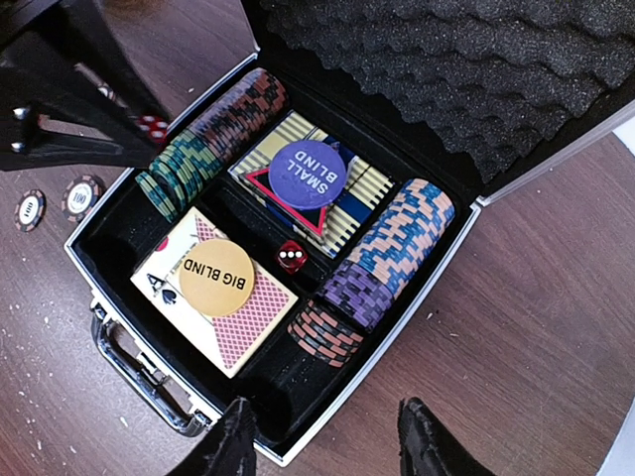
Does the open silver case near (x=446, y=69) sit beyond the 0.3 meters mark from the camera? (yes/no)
no

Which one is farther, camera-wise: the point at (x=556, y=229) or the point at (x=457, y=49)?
the point at (x=556, y=229)

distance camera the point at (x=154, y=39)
0.278 meters

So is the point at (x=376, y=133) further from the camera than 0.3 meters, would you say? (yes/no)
no

